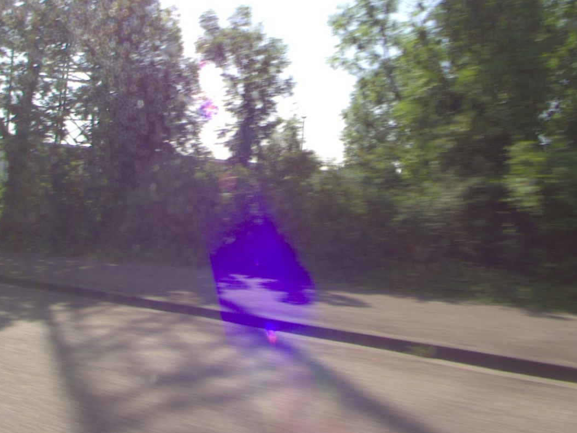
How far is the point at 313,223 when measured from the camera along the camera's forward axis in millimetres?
8821

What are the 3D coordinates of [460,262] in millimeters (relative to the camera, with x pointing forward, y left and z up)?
(7954, -2413, -617)

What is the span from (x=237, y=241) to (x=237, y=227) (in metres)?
0.24

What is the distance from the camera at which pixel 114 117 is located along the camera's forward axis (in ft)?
36.7

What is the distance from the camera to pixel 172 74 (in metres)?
12.4

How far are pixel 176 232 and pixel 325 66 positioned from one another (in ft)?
18.0

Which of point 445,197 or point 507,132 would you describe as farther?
point 507,132

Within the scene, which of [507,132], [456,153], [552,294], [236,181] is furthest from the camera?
[236,181]

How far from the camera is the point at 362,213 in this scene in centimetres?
812

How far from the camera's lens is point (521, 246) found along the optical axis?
7691 mm

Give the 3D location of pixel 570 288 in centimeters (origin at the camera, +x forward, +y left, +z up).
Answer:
(693, -337, -82)

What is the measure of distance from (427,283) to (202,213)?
218 inches

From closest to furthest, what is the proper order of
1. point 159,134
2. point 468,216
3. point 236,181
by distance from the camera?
point 468,216
point 236,181
point 159,134

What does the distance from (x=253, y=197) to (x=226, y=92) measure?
9.18 ft

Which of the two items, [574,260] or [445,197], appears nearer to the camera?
[574,260]

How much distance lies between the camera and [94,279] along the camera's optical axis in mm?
8313

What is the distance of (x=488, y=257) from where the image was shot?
7847mm

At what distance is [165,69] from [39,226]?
190 inches

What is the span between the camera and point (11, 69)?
14727mm

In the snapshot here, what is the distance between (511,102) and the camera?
8424 mm

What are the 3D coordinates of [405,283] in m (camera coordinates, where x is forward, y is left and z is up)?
(7.77, -1.61, -0.88)

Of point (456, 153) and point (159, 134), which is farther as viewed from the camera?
point (159, 134)

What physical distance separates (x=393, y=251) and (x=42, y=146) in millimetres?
9113
